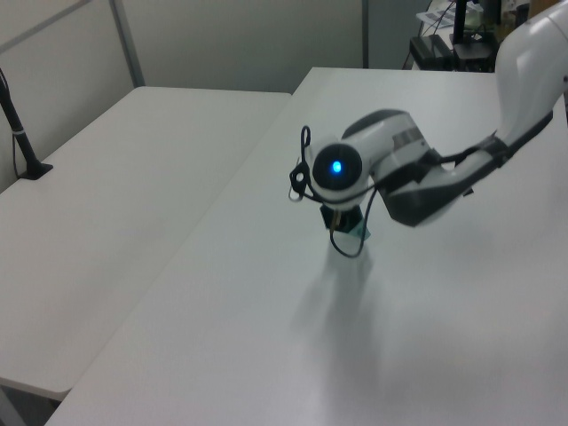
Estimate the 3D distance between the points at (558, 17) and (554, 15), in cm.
0.7
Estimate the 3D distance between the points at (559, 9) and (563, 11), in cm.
0.9
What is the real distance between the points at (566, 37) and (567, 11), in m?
0.04
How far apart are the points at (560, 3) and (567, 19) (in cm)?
4.0
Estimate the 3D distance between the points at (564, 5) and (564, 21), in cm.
2.9
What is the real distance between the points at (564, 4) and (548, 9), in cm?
2.0
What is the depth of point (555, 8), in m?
0.72
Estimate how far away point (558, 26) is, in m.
0.70
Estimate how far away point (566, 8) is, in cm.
71.0
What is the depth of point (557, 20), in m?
0.71
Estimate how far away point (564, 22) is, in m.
0.70
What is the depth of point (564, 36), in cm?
70.7
